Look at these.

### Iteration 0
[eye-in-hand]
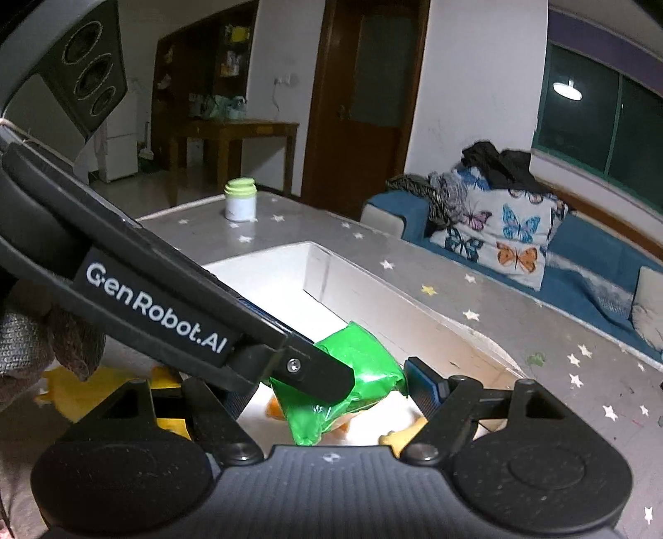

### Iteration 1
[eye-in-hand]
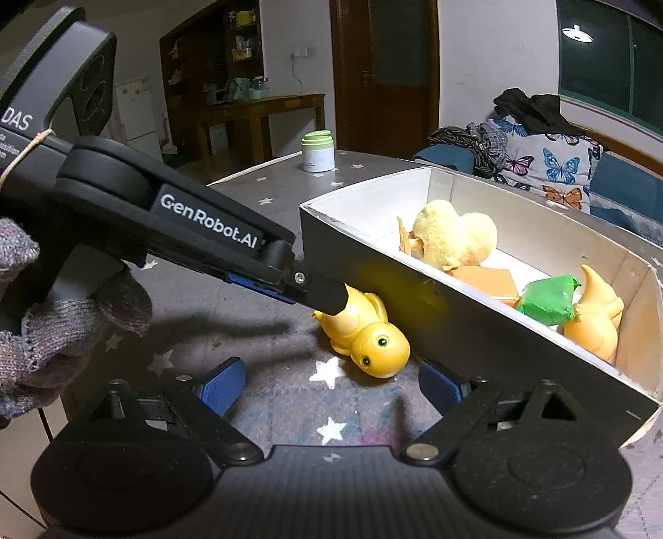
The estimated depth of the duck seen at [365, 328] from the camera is 18.2 cm.
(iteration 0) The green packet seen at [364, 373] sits 12.6 cm from the camera.
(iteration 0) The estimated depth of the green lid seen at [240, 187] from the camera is 53.9 cm.
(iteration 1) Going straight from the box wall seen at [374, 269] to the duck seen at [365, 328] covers 3.8 cm.
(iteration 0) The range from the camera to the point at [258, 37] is 210.3 cm.
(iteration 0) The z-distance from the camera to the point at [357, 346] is 13.8 cm.
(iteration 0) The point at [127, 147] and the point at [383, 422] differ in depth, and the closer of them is the point at [383, 422].
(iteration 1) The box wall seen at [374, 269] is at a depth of 19.5 cm.
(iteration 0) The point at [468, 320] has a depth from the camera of 37.8 cm.
